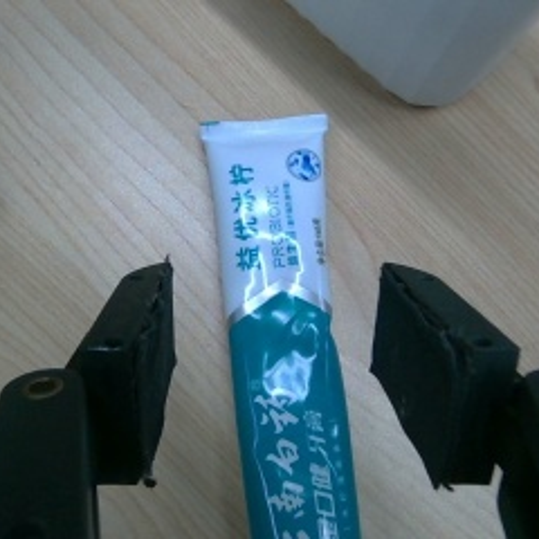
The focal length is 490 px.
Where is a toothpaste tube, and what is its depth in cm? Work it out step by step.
Location: (266, 162)
Opposite edges: (229, 334), (328, 326)
Span in the image = sqrt((328 - 229)^2 + (334 - 326)^2) = 99 px
Actual span: about 3.1 cm
Depth = focal length * actual span / span in the image = 490 * 3.1 / 99 = 15.3 cm
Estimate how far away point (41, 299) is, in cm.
17.0
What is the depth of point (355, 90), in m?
0.189
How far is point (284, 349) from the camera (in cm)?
14.9
